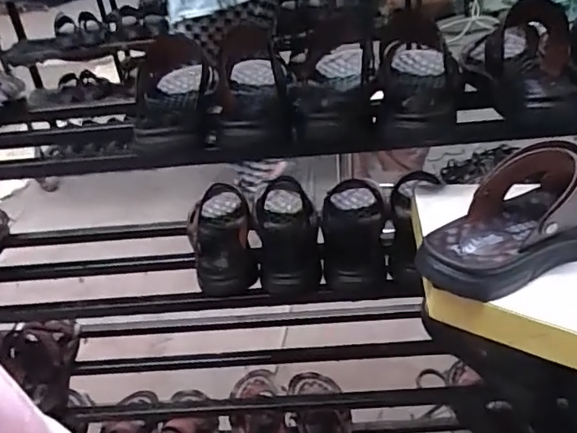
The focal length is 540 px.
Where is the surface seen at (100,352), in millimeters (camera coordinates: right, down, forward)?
(-369, 266, 1065)

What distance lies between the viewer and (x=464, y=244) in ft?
1.627

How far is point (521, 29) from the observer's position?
0.749 metres

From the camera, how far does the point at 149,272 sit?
2.876ft

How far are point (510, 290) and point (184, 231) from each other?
591 mm

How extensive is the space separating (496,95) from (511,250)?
0.297 meters

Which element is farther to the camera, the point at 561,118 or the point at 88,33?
the point at 88,33

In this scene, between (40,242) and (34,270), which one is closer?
(34,270)

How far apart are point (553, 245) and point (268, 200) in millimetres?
541

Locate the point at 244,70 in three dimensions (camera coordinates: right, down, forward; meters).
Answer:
(-0.066, -0.218, 0.807)

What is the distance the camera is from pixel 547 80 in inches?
25.71

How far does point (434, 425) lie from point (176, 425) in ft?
1.650

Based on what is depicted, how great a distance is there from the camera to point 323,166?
1875 mm

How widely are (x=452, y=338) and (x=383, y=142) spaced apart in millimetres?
466

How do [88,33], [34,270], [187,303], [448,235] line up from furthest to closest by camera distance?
[88,33], [34,270], [187,303], [448,235]

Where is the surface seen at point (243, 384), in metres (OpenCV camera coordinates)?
(-0.097, 0.361, 1.164)

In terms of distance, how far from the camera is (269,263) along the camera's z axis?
80.1 cm

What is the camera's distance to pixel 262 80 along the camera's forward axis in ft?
2.597

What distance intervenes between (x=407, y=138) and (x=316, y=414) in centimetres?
65.8

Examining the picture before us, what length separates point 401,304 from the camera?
1.045 metres

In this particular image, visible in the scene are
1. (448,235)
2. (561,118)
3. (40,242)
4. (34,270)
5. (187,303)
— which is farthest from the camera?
(40,242)

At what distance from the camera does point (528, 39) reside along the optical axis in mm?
764
